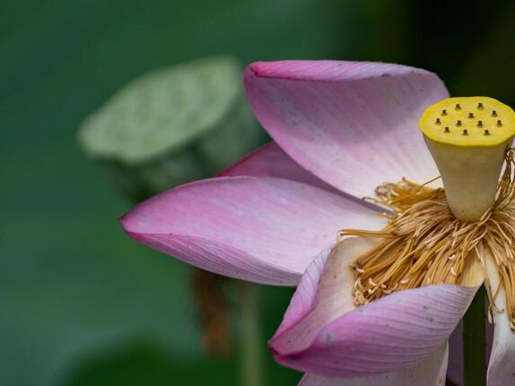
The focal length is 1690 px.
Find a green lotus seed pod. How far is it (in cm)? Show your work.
Pixel: (172, 127)
Edge pixels: (90, 158), (243, 99)
Size in pixels = √((243 − 90)² + (158 − 99)²) = 164 px
Actual size ≈ 6.7 cm
Depth = focal length × actual size ÷ size in pixels = 1690 × 6.7 ÷ 164 = 69.0 cm
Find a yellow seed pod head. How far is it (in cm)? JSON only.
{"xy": [468, 122], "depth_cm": 53.3}
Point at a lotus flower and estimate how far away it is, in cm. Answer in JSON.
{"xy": [428, 268], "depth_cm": 54.1}
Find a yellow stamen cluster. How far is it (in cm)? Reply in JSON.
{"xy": [470, 245], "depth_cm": 54.4}
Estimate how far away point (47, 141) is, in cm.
93.8
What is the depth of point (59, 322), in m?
0.901
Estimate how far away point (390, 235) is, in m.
0.557
